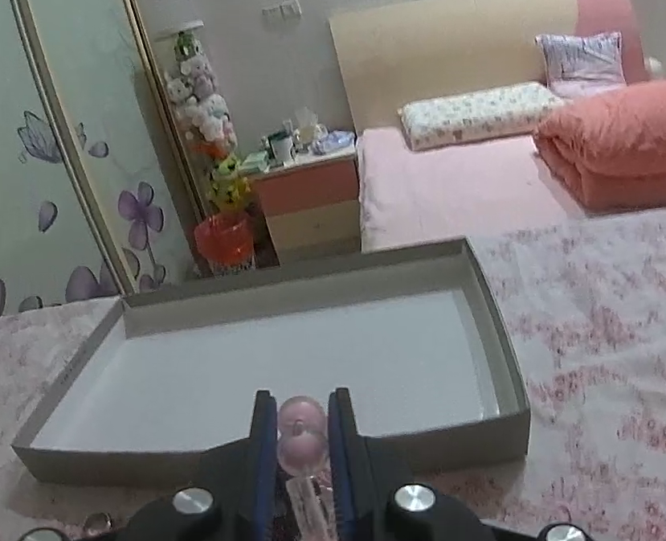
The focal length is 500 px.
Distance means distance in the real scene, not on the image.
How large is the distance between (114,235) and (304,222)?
0.818 m

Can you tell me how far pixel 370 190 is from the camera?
1.558 metres

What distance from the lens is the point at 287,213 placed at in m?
2.123

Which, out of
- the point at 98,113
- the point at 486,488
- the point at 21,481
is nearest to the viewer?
the point at 486,488

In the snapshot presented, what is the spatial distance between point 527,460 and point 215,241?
196.8 cm

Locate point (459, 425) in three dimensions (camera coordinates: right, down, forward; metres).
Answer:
(0.060, 0.072, 0.218)

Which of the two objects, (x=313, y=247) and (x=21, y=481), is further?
(x=313, y=247)

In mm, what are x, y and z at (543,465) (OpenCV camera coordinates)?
(108, 98, 221)

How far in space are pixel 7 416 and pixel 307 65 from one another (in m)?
2.091

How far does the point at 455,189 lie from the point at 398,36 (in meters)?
0.995

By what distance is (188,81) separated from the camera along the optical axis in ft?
6.586

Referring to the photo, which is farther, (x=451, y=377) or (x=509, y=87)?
(x=509, y=87)

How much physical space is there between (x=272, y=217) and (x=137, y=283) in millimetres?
658

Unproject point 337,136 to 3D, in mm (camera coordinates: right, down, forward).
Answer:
(21, -588, 2115)

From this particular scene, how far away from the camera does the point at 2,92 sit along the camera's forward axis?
1186mm

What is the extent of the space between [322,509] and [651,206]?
1.265 meters

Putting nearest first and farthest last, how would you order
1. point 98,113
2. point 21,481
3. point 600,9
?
point 21,481 < point 98,113 < point 600,9

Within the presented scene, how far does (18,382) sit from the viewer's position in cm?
41.0

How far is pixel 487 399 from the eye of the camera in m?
0.273

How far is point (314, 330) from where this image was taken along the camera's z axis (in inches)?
15.07

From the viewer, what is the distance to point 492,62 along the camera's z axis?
2.000m

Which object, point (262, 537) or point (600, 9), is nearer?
point (262, 537)

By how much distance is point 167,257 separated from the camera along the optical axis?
209.1cm
